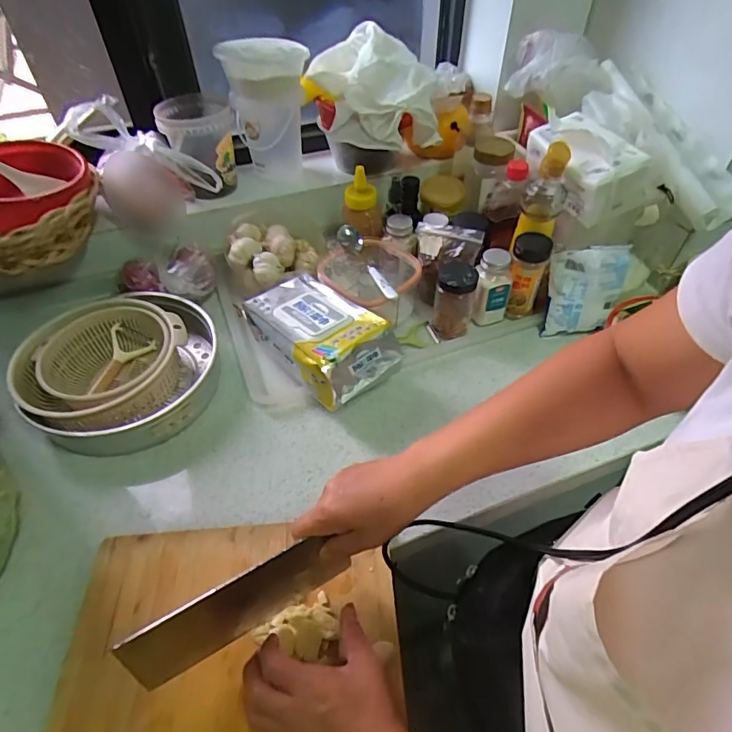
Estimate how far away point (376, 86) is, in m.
0.718
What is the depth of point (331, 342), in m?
0.624
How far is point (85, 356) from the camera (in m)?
0.614
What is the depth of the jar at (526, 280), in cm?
74.2
